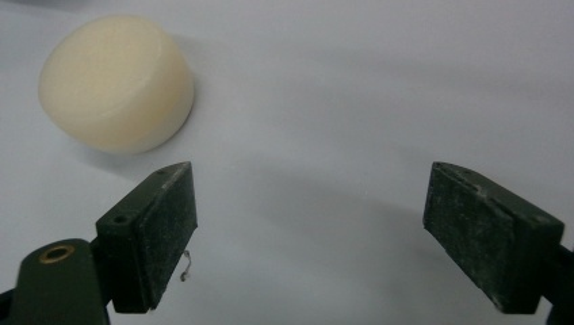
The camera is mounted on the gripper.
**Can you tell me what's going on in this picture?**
Two dark gripper fingers are held open over a pale surface, with a rounded cream-coloured object sitting at the upper left.

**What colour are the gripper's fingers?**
Black or very dark grey

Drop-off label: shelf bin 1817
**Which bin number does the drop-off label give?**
Bin 1817

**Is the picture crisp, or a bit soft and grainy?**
It looks a bit soft and grainy, with fairly dim, even lighting.

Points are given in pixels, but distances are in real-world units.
**Any idea how far point (432, 312) is from point (276, 102)? Tell me briefly.**
Estimated: 109 millimetres.

**Of point (179, 310) and point (276, 102), which lies nearer to the camera? Tell me briefly.**
Point (179, 310), by the look of it.

**Checking: how far is point (351, 225) from the soap near (117, 83)? Tell me briefly.**
It comes to 115 millimetres.

**Taking 60 millimetres as the threshold, is the soap near (117, 83) beyond it from the camera?**
yes

